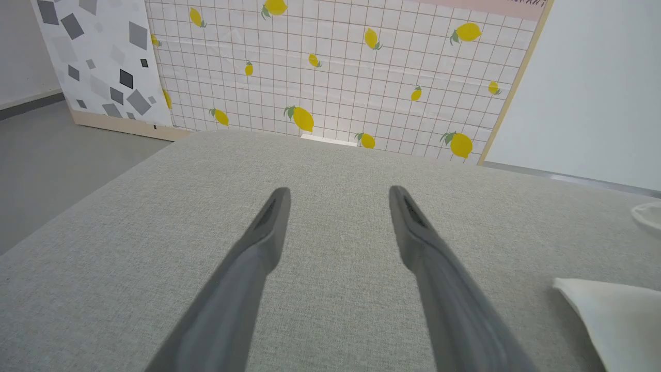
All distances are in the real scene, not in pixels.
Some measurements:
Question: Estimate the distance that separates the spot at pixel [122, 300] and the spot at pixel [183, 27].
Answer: 38.8 in

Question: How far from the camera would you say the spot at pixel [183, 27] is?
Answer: 34.4 in

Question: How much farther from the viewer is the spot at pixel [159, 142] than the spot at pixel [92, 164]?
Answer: 6.2 in

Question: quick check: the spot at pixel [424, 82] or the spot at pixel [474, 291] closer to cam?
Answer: the spot at pixel [474, 291]

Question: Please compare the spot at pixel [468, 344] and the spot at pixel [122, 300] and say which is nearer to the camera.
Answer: the spot at pixel [468, 344]

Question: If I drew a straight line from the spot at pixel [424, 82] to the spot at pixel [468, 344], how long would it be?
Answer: 35.5 in

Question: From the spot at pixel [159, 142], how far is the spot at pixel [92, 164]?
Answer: 10.2 in

